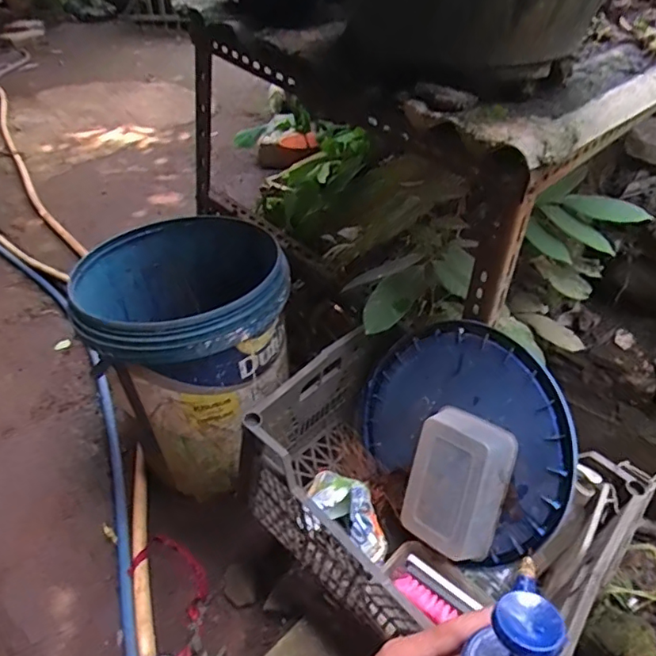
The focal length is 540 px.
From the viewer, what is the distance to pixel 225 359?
2.432 ft

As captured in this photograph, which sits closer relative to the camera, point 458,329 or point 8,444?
point 458,329

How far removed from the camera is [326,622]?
0.730m

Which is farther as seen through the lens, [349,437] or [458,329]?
[349,437]

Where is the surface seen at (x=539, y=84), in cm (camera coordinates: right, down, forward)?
(23.8, -27.4, 61.3)

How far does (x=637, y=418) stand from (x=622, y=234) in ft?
2.540

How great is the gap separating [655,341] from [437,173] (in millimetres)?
1345

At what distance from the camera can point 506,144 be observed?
0.550 m

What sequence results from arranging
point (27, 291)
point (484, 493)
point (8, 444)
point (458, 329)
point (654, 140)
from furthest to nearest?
point (654, 140) → point (27, 291) → point (8, 444) → point (458, 329) → point (484, 493)

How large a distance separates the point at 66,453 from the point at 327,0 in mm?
974

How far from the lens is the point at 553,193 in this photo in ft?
3.016

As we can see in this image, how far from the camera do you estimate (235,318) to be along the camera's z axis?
708 millimetres

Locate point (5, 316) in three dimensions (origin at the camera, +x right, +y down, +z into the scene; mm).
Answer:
(-789, -28, 1330)

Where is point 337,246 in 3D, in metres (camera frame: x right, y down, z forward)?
(0.018, -0.165, 1.099)

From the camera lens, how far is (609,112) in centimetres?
64.1

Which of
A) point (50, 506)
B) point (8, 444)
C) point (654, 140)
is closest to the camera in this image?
point (50, 506)

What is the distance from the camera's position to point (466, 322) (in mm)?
693

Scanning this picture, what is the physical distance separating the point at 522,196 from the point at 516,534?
38.2cm

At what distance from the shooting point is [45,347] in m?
1.261

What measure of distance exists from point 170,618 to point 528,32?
854 millimetres

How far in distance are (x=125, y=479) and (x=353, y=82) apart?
3.796ft

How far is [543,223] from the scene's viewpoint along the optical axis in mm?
961

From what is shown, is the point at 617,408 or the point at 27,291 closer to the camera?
the point at 27,291
